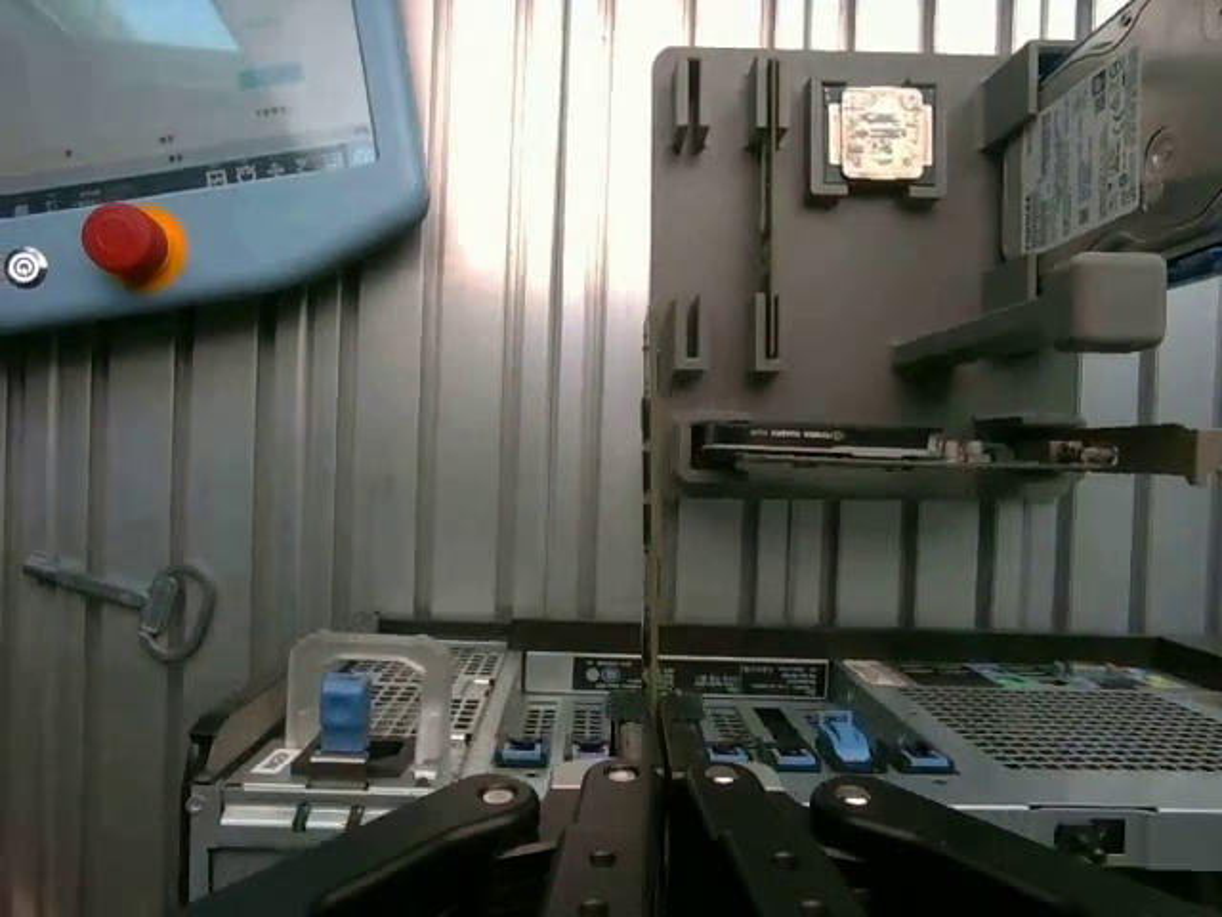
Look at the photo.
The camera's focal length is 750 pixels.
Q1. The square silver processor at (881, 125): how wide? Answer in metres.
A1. 0.048 m

